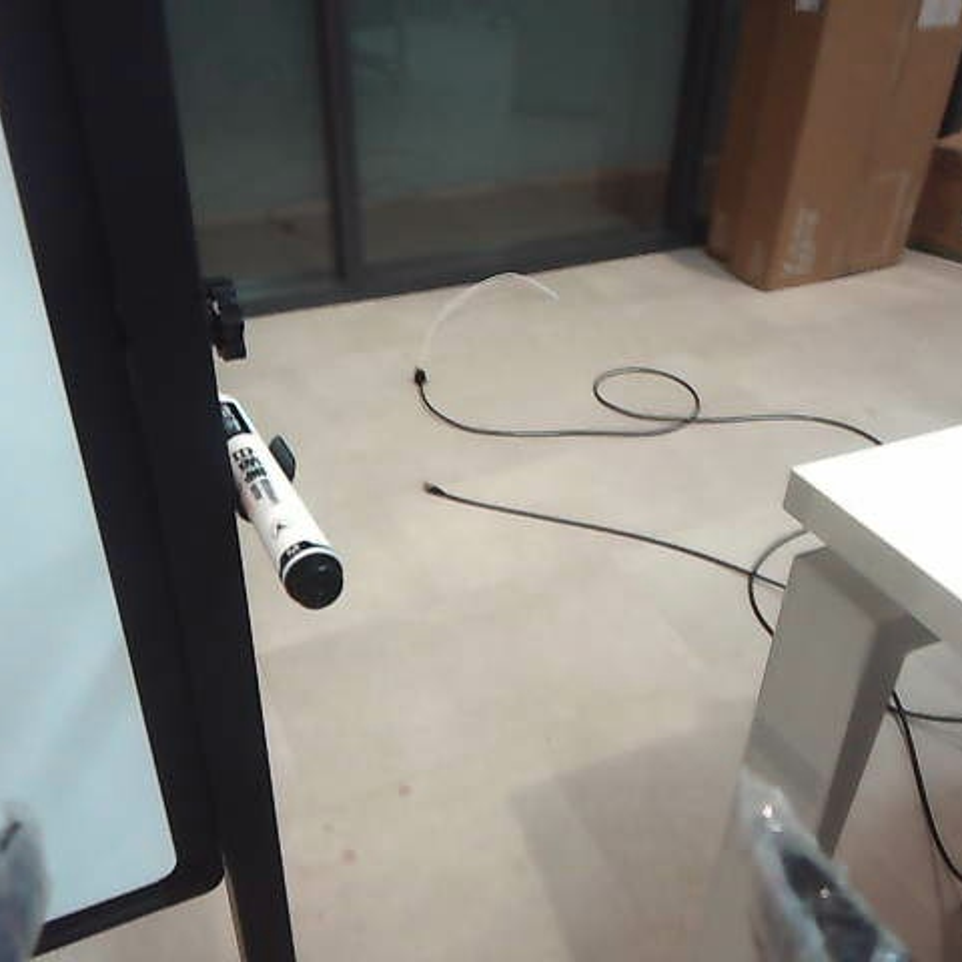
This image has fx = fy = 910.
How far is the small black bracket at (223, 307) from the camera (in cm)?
24.1
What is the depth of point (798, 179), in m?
2.39
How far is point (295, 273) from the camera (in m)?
2.33
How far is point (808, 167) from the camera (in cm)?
238.1
